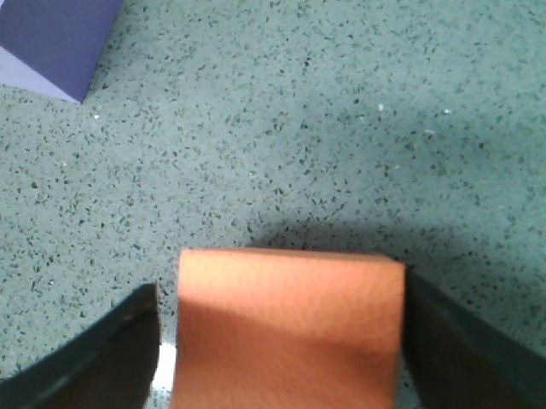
To face the purple block seen at x=52, y=38 head-on, the arm should shift in its camera frame up.
The left/right gap between the gripper fingers and the purple block seen at x=52, y=38 measures 9cm left.
The approach-axis offset between the TCP and the purple block seen at x=52, y=38 is 8cm.
